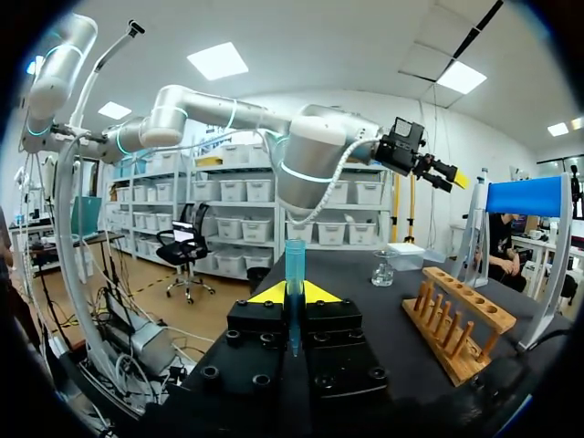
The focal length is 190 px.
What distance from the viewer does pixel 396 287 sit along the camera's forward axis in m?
0.413

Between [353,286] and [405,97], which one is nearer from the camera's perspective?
[353,286]

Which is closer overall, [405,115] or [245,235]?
[245,235]

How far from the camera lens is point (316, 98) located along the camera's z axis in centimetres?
237.8

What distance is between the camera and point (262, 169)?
217.3cm

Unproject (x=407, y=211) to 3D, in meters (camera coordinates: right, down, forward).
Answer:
(1.472, -0.025, 2.234)

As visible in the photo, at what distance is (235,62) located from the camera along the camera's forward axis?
1.672m

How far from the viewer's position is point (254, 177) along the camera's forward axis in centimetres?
243.4

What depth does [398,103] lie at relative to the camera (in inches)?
87.45

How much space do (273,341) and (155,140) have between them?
1.815 ft

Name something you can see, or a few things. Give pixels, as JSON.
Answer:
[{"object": "small glass beaker", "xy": [383, 269]}]

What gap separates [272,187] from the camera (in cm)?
201.6

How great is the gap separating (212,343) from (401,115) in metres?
3.361

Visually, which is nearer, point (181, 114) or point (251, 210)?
point (181, 114)

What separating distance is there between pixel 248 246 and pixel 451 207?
2966 mm

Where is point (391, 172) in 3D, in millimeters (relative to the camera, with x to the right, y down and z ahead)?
(982, -419, 1762)

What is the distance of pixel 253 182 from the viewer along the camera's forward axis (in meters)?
1.992

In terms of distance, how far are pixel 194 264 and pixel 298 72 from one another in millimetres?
2779
